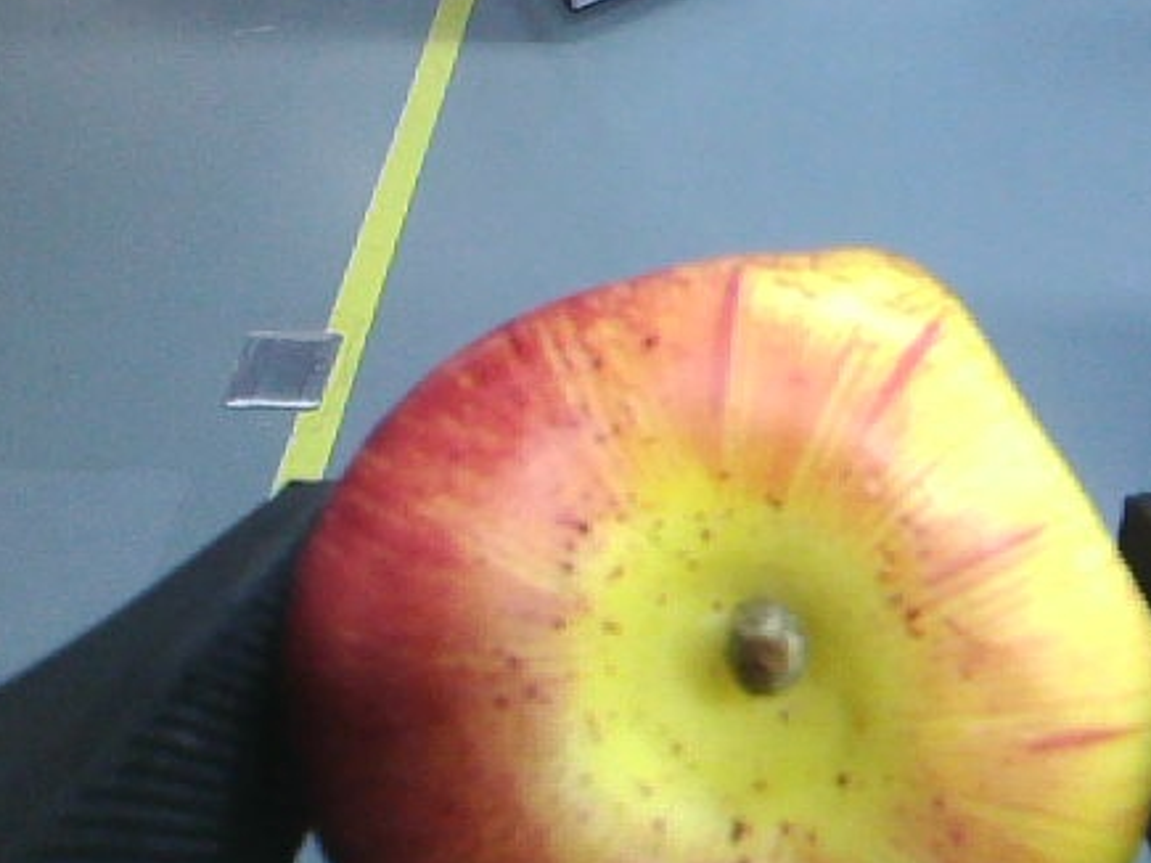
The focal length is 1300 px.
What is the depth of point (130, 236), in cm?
176.6
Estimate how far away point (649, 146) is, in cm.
184.5
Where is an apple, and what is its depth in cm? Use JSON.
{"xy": [713, 612], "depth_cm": 10.0}
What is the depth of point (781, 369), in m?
0.103
